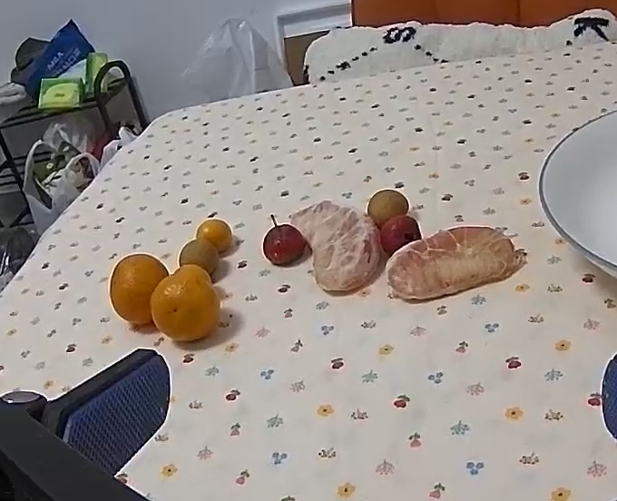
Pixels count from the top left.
The depth at pixel (344,18) is 70.5 inches.
Going straight from pixel (553,321) to pixel (447,486) covers 4.3 inches.
The distance of pixel (490,110) from pixel (344,18) is about 53.4 inches.
Pixel (203,34) has a depth from the camera of 76.8 inches.
The camera is separated from pixel (553,321) by 12.7 inches.
The z-distance from the camera to pixel (244,388) is 13.6 inches.
For pixel (447,486) versus pixel (159,329), the deeper object is pixel (159,329).
In camera coordinates, pixel (490,110) has a depth of 21.3 inches.
